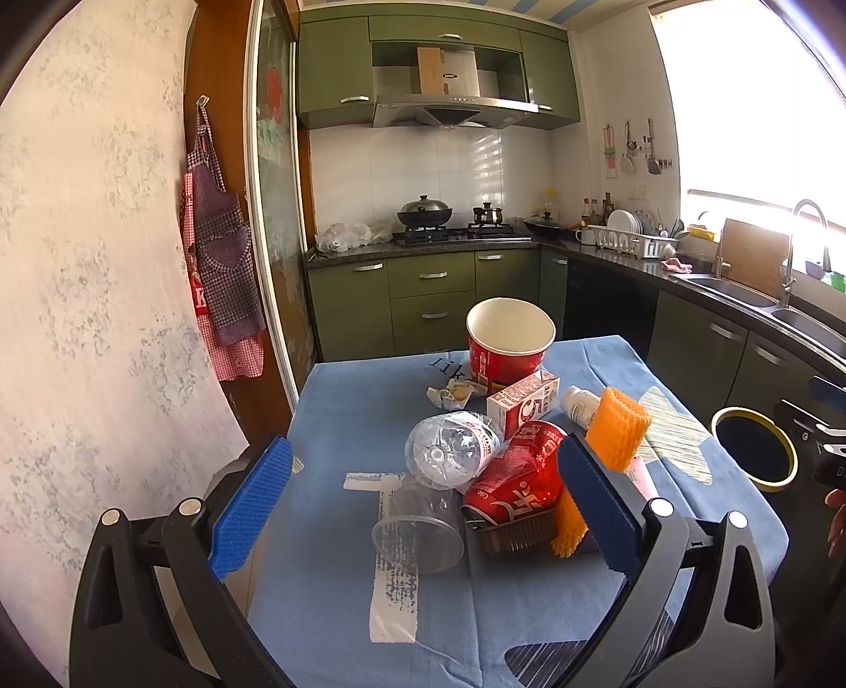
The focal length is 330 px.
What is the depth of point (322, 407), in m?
0.484
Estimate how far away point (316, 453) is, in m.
0.395
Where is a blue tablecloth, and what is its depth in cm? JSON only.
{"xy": [327, 609], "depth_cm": 20.5}
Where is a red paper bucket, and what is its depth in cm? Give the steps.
Position in the image: (508, 339)
Edges: (469, 348), (554, 339)
Span in pixels = sqrt((554 - 469)^2 + (348 - 339)^2) = 85 px
Physical span ≈ 12.0 cm
Distance from the camera = focal length * physical span / span in pixels = 330 * 12.0 / 85 = 46.6 cm
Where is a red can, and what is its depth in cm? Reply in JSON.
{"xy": [515, 479], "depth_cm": 23.9}
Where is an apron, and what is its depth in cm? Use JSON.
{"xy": [221, 265], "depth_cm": 89.9}
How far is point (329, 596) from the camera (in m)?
0.217
